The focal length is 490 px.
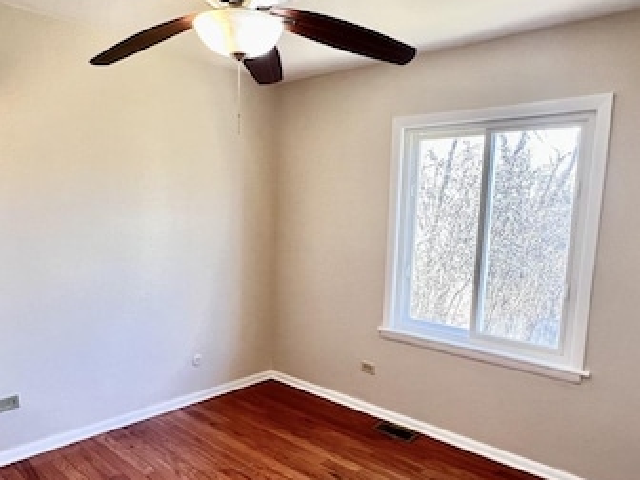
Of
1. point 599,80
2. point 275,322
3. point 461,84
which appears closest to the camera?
point 599,80

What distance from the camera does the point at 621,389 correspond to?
2429 millimetres

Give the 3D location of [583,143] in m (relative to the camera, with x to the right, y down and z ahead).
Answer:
(1.33, -0.47, 2.60)

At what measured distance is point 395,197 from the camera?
3325mm

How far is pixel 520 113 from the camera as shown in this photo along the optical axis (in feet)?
9.07

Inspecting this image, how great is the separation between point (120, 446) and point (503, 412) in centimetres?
228

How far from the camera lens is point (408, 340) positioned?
3.22 m

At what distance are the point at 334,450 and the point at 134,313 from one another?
155 cm

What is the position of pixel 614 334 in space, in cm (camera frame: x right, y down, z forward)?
(145, 48, 246)

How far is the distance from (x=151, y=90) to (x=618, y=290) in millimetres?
2884

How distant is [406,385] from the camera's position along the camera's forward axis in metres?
3.24

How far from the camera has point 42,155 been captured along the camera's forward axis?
2.70 meters

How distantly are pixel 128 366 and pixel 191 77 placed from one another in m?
1.98

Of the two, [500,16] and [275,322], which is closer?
[500,16]

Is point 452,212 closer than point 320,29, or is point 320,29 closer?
point 320,29

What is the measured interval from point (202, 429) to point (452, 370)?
1.65 meters

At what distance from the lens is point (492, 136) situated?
2.92 meters

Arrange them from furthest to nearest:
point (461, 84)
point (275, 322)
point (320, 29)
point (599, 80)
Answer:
1. point (275, 322)
2. point (461, 84)
3. point (599, 80)
4. point (320, 29)

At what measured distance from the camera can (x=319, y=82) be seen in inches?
146

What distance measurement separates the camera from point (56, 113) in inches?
108

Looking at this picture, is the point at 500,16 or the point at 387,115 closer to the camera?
the point at 500,16

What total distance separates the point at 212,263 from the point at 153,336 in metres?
0.68

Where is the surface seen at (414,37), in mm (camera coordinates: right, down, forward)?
(515, -1108, 2857)
